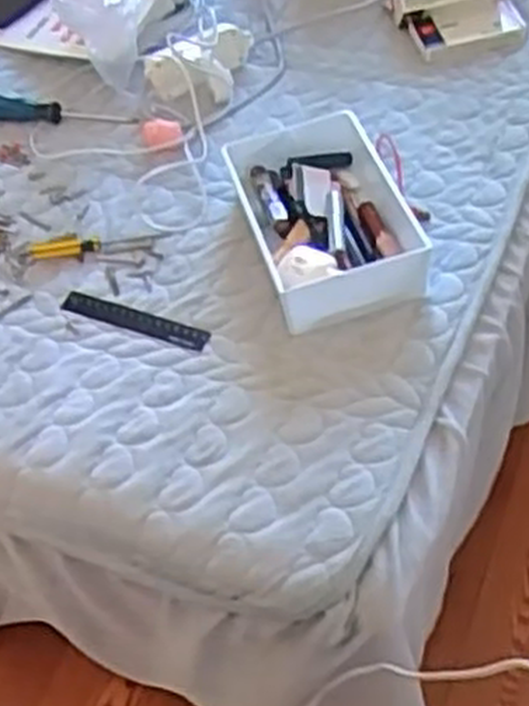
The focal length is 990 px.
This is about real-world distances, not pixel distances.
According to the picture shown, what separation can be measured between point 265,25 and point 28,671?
32.93 inches

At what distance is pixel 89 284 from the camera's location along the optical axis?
988 millimetres

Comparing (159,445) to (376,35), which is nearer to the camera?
(159,445)

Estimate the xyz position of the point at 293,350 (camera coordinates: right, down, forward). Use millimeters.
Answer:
(27, -3, 912)

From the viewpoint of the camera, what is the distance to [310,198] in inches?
39.74

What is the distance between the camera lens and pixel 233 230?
1024 millimetres

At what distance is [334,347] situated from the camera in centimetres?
90.8

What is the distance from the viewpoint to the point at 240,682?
92.6 cm

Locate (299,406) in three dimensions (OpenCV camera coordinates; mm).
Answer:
(31, 46, 876)

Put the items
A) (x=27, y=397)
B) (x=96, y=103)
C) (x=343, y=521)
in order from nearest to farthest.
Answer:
(x=343, y=521), (x=27, y=397), (x=96, y=103)

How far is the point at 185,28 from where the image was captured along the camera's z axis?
1.191 metres

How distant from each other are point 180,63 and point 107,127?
0.113 meters

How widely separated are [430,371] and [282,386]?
13.0 cm

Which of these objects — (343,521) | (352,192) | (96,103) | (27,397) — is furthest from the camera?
(96,103)

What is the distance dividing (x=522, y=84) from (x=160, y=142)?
410mm

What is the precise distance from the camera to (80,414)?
0.894 meters

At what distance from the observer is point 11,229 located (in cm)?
105.8

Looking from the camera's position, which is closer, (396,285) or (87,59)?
(396,285)

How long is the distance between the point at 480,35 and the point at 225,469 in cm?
63.5

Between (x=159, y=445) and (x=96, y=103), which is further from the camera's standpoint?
(x=96, y=103)

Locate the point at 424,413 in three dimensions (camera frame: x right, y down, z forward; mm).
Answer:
(136, 51, 857)

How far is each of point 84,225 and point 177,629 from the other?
0.413 metres

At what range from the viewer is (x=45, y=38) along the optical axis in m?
1.211
